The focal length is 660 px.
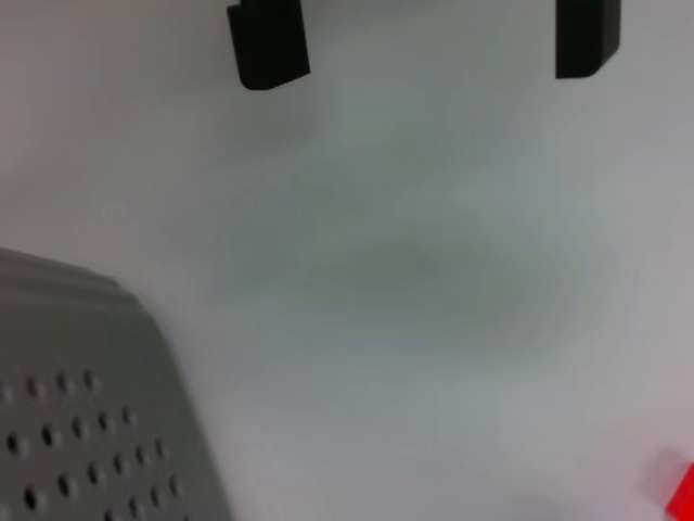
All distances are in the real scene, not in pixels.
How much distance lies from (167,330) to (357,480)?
0.075m

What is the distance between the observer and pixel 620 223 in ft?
0.626

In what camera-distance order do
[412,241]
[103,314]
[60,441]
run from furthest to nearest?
1. [412,241]
2. [103,314]
3. [60,441]

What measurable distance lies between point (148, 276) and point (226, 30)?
3.30 inches

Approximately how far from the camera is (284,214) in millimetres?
209

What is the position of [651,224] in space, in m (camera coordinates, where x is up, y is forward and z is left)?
(0.012, 0.189, -0.088)

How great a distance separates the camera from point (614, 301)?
0.621 ft

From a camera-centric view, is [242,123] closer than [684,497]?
No

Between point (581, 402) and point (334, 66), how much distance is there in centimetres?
12.5

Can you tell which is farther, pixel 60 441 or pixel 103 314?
pixel 103 314

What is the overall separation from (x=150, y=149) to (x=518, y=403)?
0.462 feet

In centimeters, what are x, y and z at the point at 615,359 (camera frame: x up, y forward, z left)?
(-2.7, 18.8, -7.8)

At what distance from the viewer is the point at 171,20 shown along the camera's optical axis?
221mm

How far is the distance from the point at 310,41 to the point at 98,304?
0.105 metres

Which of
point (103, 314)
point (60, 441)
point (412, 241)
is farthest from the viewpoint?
point (412, 241)

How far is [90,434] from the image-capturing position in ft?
0.472

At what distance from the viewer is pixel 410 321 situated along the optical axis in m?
0.199

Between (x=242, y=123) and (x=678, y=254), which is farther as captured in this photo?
(x=242, y=123)

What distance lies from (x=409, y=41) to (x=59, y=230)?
0.425ft

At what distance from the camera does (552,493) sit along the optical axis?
0.616 ft

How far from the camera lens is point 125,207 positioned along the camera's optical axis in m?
0.218

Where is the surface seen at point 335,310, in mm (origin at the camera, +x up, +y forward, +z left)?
(-14, 203, 1)

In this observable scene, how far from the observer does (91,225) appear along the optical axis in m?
0.220
